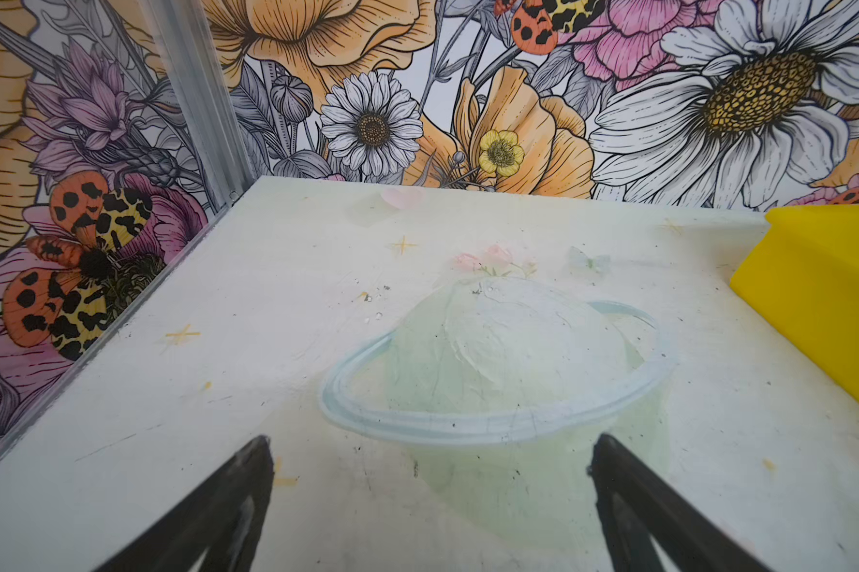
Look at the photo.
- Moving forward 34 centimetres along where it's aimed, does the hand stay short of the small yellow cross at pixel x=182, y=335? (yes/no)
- no
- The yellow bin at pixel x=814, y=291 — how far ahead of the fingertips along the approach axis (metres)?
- 0.155 metres
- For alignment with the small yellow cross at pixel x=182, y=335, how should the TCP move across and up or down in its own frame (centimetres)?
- 19.1 centimetres left and 6.4 centimetres down
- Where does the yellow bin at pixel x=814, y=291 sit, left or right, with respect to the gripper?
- right
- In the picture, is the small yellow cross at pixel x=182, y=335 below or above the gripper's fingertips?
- above
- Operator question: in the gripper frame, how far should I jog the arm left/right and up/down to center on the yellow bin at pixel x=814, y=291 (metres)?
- 0.298 metres right and 0.038 metres down
